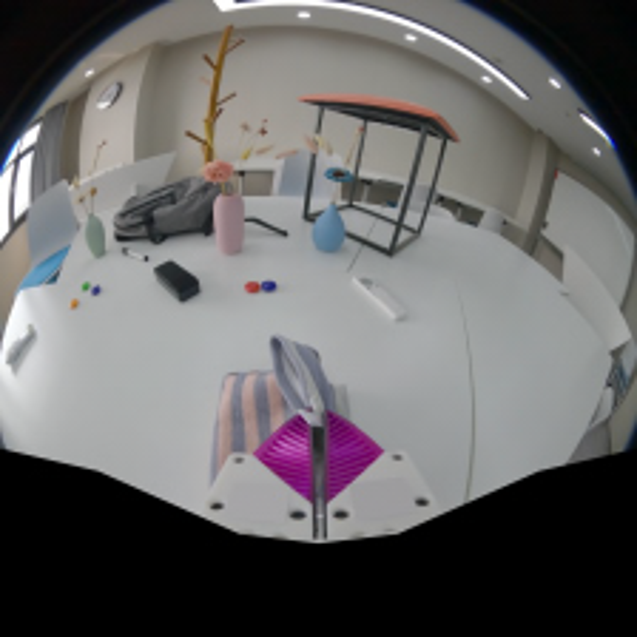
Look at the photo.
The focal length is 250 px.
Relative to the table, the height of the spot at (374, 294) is 0.015 metres.
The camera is 0.291 metres above the table.
